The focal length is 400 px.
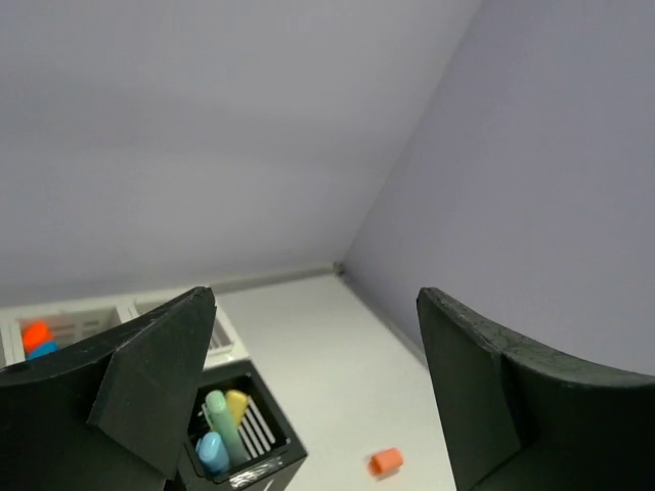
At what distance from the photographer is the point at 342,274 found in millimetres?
864

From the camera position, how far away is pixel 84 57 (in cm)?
36.2

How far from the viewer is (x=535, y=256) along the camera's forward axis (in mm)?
623

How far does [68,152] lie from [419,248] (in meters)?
0.57

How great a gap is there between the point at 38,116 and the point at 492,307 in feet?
2.19

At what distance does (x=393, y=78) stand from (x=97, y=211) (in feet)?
1.53

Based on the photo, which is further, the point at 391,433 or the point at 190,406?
the point at 391,433

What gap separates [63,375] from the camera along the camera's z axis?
69 millimetres

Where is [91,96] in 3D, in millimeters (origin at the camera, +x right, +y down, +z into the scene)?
(-233, -151, 386)

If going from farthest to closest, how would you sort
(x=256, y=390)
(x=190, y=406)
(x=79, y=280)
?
(x=79, y=280)
(x=256, y=390)
(x=190, y=406)

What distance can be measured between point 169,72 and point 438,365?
1.381 feet

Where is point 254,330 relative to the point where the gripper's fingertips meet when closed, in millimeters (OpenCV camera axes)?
(-109, 104, 455)

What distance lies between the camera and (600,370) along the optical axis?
0.232 feet

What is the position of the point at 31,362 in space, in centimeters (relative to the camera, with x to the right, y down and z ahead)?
(-6.2, 2.3, 8.2)

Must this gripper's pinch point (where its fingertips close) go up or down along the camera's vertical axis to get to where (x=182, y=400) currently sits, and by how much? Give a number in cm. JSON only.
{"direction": "down", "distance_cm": 2.8}

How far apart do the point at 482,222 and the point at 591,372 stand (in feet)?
2.13

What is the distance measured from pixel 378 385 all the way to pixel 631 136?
49.4 cm

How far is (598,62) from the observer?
54.1 cm

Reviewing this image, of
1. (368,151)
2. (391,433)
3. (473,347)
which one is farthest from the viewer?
(368,151)

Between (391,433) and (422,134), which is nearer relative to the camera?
(391,433)

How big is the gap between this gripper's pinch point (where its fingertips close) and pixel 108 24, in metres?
0.36

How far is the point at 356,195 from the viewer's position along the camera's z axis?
0.78 meters

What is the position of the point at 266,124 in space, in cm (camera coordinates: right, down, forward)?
(-8.6, -17.2, 54.0)

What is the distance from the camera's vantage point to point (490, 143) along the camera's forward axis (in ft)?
2.15

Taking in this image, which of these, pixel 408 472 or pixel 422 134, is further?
pixel 422 134

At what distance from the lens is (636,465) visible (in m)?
0.05

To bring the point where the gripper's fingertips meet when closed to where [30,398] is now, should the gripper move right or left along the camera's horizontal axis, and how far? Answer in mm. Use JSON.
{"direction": "left", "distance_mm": 39}
